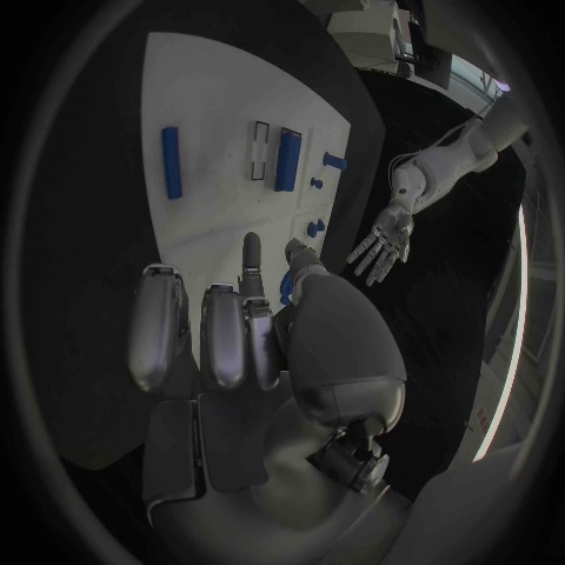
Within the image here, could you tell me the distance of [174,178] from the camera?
0.350 ft

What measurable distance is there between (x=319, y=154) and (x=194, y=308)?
0.937 feet

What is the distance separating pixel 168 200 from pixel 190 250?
0.164 feet

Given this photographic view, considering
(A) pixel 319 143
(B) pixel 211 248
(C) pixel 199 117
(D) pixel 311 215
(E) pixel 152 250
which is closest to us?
(C) pixel 199 117

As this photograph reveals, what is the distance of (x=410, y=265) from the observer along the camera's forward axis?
0.644 meters

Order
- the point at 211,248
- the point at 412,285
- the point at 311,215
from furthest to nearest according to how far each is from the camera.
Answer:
the point at 412,285 → the point at 311,215 → the point at 211,248

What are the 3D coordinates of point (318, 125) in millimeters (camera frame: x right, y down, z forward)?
(68, -214, 215)

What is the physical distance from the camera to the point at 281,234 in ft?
0.908

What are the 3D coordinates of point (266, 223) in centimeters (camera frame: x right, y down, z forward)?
(-1.8, -7.2, 23.4)

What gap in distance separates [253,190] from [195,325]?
16.7 centimetres

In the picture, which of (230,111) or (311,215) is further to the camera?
(311,215)

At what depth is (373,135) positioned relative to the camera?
1.326ft

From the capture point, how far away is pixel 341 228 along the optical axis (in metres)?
0.501

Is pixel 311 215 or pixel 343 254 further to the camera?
pixel 343 254

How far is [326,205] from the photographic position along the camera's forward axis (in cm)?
34.7

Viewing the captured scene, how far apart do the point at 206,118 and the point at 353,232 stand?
65.5 centimetres

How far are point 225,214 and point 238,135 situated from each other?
7.5 cm

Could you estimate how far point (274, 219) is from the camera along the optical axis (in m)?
0.246

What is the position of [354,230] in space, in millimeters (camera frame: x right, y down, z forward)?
(332, -181, 630)

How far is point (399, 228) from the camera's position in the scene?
295mm

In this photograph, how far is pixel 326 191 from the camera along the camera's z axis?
1.051ft

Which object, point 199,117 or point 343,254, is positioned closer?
point 199,117

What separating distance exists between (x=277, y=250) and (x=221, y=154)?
16.9cm
